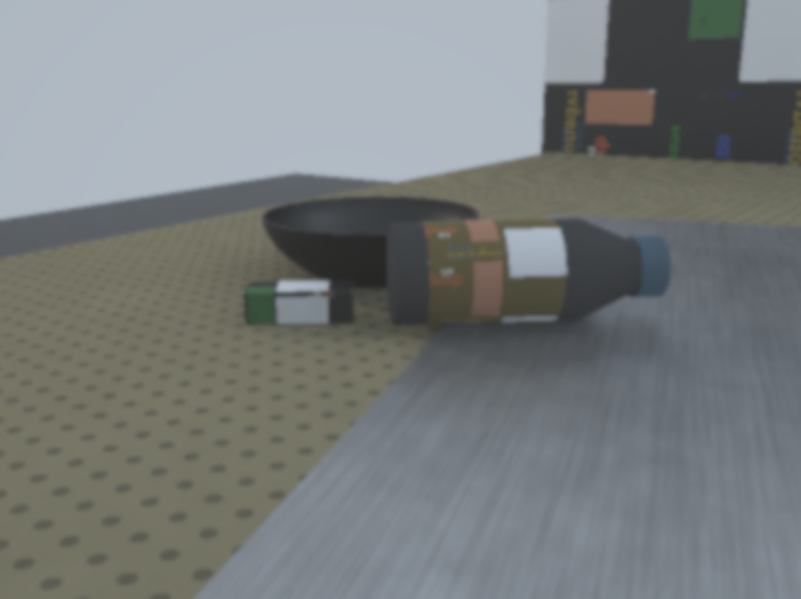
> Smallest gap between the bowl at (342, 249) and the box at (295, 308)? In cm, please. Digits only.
2.0
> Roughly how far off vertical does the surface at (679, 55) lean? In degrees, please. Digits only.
0
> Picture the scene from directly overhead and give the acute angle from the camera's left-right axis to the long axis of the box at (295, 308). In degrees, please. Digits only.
3
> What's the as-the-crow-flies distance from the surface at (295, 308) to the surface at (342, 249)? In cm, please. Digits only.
4.9
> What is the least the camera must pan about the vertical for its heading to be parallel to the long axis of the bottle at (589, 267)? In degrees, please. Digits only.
84
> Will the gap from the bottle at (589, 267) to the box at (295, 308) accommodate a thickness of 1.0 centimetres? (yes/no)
Yes.
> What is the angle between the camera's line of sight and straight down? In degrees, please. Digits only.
74
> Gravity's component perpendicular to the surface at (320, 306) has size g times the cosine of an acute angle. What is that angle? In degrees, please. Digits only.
90
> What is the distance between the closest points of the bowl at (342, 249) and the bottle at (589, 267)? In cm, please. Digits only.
1.2
